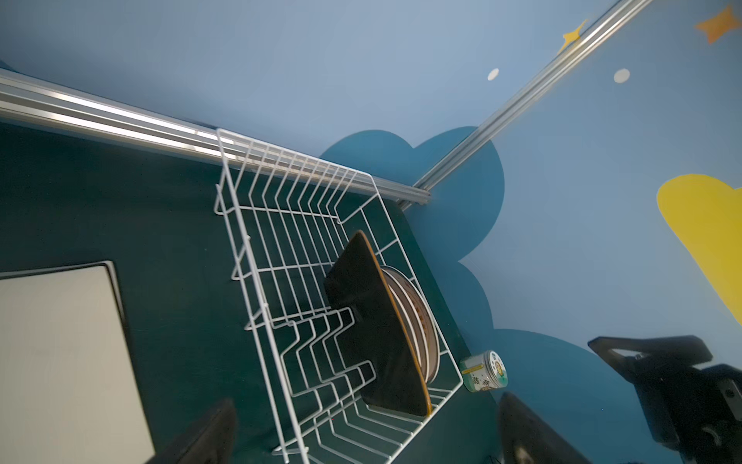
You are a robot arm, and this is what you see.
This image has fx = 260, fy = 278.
| measured depth of the dish rack | 53.9 centimetres |
| width (the small jar) | 10.6 centimetres |
| the small jar at pixel <483, 368> → the dish rack at pixel <295, 202> length | 58.0 centimetres |
| depth at the small jar | 64.4 centimetres |
